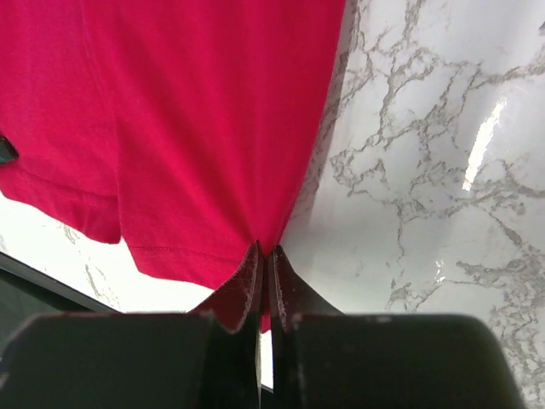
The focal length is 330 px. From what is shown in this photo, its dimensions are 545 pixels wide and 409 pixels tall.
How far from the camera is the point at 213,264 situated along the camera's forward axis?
0.167 metres

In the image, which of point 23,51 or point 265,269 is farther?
point 23,51

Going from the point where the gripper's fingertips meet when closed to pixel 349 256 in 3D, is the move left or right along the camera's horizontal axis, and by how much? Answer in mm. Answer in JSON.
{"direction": "right", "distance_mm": 35}

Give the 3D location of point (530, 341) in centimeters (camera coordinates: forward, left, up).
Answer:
(12.1, -9.5, -5.0)

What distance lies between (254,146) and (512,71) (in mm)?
87

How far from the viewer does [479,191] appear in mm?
110

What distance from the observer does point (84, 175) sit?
0.186 meters

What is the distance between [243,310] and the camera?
78mm

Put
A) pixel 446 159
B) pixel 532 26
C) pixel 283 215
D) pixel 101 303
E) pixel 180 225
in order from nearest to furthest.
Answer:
pixel 532 26, pixel 446 159, pixel 283 215, pixel 180 225, pixel 101 303

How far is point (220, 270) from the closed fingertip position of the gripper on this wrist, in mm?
31

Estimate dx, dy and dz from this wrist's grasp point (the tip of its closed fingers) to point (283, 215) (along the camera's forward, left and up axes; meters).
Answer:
(-0.011, -0.007, 0.017)

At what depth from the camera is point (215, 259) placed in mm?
165

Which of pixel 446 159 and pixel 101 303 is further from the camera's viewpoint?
pixel 101 303

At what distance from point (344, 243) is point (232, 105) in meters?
0.072

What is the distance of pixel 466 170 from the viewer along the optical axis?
110 millimetres

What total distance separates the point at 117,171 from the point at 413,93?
0.138 meters

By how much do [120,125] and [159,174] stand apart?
29 mm

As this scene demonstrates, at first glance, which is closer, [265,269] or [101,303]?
[265,269]

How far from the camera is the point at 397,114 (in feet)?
0.369

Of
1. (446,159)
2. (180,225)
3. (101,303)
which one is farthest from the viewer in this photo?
(101,303)

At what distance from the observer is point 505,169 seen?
0.105 metres

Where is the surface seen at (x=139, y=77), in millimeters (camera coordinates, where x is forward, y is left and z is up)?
(144, 58, 56)

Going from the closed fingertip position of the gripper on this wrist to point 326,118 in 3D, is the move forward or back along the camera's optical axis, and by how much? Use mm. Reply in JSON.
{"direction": "back", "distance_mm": 26}

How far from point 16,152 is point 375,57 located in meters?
0.214

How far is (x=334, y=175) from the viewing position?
0.425 ft

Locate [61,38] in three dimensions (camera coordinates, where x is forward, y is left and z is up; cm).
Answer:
(15.9, 10.1, 8.0)
